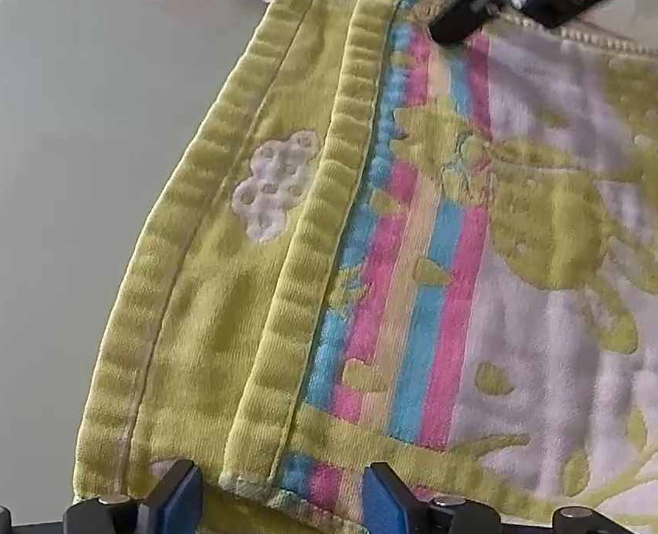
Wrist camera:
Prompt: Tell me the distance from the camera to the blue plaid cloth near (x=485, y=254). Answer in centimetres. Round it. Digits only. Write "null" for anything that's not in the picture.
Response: null

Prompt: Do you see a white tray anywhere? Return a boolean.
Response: False

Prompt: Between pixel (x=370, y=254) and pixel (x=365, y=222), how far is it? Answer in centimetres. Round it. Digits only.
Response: 1

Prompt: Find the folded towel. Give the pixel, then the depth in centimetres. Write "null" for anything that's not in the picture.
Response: (x=434, y=239), 19 centimetres

